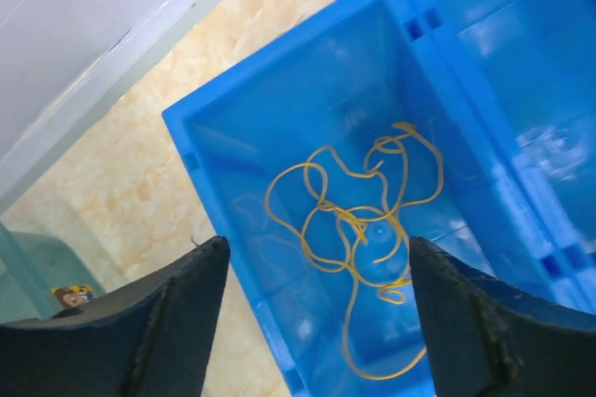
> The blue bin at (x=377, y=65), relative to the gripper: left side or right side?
right
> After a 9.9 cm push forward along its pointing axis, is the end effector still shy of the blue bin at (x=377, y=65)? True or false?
True
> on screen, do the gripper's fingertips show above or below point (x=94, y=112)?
Below
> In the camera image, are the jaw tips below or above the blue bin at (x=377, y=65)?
Below
